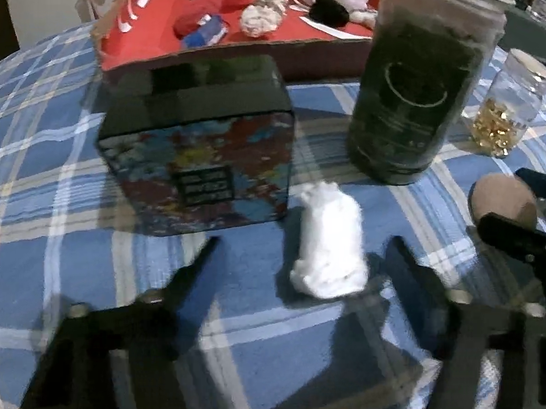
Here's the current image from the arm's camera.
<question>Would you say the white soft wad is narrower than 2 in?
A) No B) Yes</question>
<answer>B</answer>
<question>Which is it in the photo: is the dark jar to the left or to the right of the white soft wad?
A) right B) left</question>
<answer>A</answer>
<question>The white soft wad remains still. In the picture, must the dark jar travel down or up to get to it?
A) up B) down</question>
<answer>B</answer>
